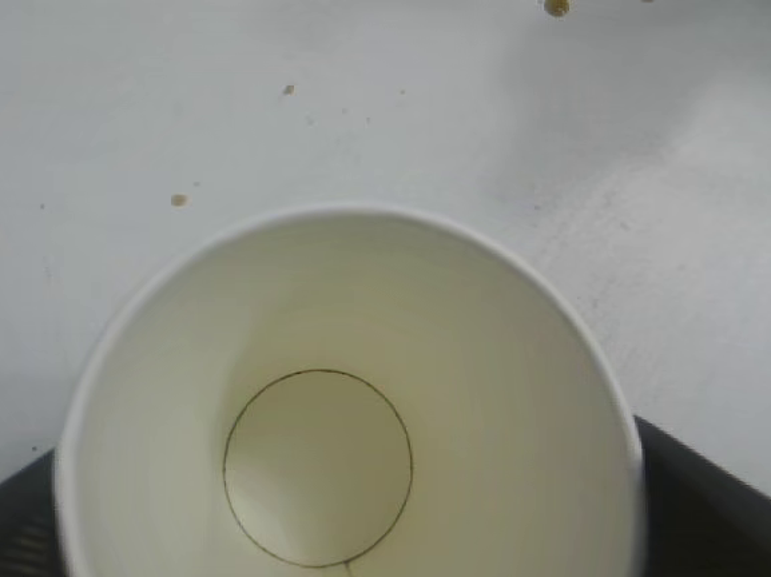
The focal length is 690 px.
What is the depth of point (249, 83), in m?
0.245
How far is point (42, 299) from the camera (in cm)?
22.8
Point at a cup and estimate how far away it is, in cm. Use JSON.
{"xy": [346, 428], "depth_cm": 18.2}
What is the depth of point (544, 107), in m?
0.243
